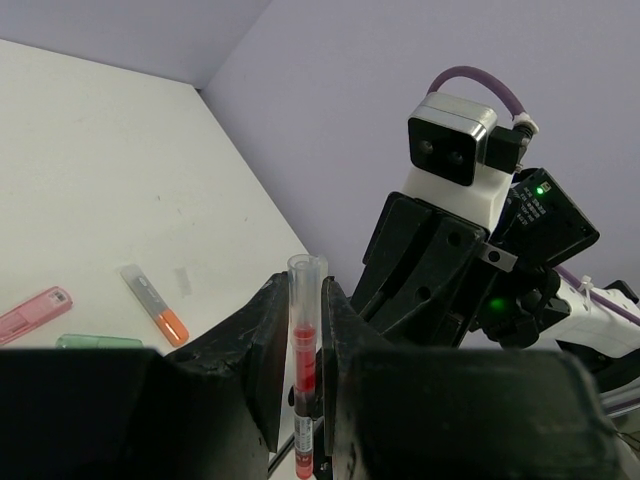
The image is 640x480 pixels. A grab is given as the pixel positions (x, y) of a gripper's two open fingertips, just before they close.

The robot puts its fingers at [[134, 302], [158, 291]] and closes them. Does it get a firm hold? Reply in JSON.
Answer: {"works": true}

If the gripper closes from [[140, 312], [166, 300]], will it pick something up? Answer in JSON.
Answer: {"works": true}

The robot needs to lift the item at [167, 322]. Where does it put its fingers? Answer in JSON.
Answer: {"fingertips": [[137, 315], [172, 303]]}

